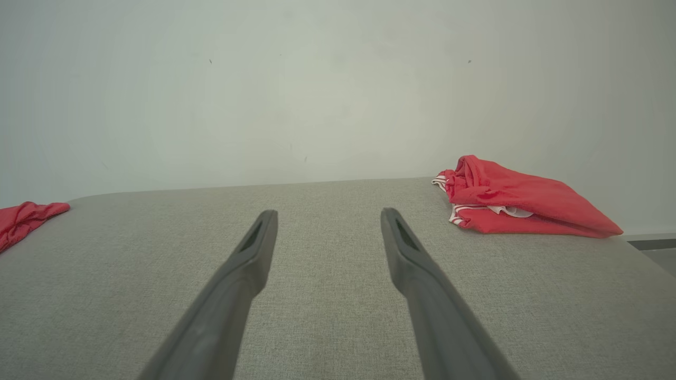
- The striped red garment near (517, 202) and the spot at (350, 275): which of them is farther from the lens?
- the striped red garment near (517, 202)
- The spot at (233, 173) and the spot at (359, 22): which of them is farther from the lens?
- the spot at (233, 173)
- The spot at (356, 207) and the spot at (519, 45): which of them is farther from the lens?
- the spot at (519, 45)
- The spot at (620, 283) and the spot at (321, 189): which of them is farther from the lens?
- the spot at (321, 189)
